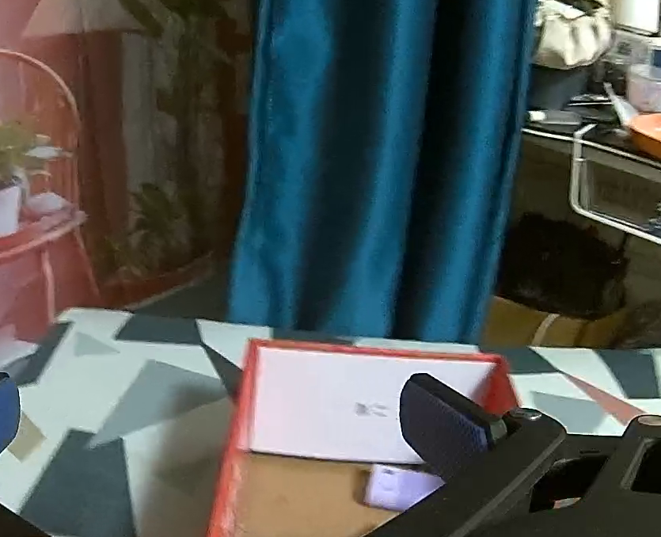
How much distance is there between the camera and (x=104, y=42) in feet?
3.36

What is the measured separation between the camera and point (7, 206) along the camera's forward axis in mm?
954

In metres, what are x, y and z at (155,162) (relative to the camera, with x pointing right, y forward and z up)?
(-0.380, 1.242, 0.232)

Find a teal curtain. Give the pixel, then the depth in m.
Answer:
(385, 21), 0.571 m

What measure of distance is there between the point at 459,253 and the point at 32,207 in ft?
2.51

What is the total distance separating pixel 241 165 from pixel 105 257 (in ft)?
1.49

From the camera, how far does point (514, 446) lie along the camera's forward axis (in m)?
0.09

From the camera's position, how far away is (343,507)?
0.50 meters

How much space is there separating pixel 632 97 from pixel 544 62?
0.678 ft

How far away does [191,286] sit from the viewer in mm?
1443

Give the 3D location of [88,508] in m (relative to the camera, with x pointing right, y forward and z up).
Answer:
(-0.203, 0.458, -0.215)

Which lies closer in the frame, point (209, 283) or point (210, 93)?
point (210, 93)

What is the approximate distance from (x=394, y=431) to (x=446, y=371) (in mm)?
75

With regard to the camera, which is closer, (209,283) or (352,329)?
(352,329)

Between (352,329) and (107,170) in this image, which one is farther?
(107,170)

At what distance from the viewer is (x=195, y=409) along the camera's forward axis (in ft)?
1.97

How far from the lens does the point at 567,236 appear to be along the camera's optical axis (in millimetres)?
1244

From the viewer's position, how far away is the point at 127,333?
2.318ft

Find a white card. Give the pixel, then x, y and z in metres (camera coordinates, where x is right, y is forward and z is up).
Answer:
[330,409], at (0.003, 0.528, -0.128)
